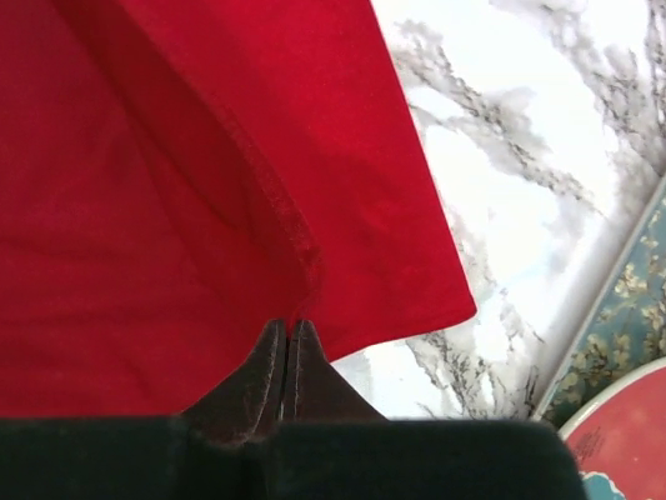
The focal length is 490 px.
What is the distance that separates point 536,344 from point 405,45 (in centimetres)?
16.1

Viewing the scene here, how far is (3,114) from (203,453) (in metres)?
0.228

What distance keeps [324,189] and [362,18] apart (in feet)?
0.256

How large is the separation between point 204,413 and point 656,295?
257 mm

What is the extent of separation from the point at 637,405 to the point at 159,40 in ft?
0.897

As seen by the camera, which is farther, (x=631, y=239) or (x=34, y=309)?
(x=631, y=239)

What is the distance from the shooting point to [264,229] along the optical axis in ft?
0.698

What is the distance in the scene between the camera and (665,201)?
0.826 feet

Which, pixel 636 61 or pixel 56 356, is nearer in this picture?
pixel 56 356

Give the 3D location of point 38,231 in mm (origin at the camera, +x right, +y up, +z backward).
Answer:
(-133, 8, -215)

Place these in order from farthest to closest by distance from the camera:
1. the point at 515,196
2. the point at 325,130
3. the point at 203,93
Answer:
the point at 515,196 → the point at 325,130 → the point at 203,93

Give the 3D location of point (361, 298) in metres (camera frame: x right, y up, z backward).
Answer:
(0.014, -0.023, -0.236)

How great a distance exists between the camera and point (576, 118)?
0.246 m

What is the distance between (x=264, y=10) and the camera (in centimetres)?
21.6

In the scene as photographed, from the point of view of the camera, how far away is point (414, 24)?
230 millimetres

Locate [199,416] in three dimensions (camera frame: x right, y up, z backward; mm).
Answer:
(-21, -27, -77)

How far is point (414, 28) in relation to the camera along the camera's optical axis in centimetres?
23.0

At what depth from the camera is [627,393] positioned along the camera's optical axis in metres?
0.230

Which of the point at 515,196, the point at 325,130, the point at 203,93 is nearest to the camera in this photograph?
the point at 203,93

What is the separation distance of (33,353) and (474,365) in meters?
0.213

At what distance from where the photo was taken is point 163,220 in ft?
0.731

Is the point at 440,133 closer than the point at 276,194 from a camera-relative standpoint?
No

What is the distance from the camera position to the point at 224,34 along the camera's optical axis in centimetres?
21.4
